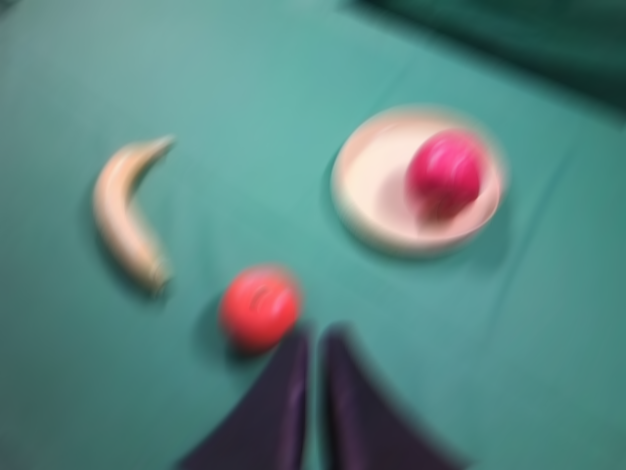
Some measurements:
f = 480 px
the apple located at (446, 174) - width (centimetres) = 7
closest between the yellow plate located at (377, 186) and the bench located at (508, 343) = bench
